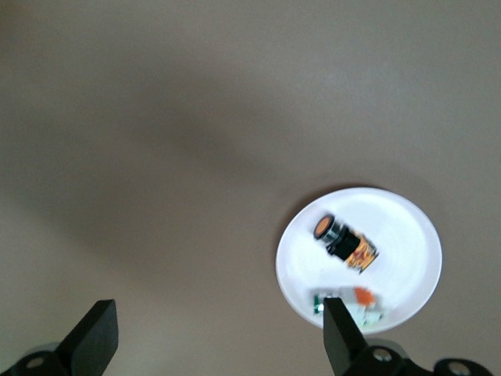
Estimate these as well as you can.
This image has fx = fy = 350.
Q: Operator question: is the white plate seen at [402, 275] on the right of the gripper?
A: yep
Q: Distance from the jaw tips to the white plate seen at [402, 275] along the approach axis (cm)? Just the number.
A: 23.4
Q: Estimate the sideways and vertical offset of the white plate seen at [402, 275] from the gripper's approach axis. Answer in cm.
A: 19.9 right, 8.3 down
